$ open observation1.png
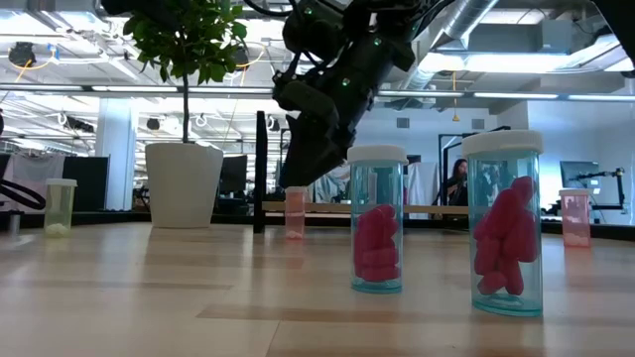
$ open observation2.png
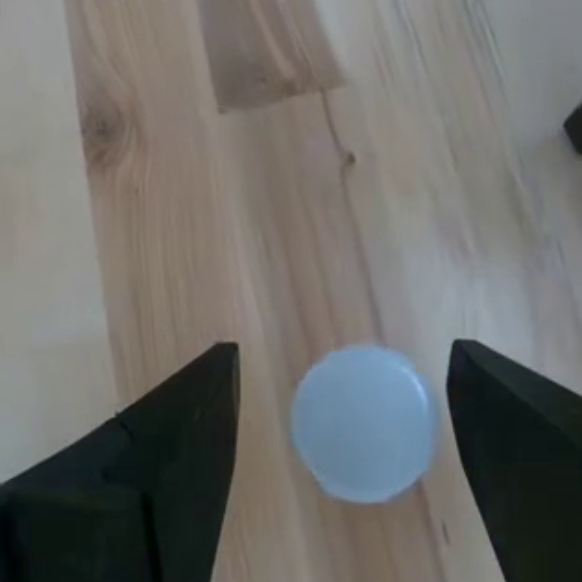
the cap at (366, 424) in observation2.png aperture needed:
26 mm
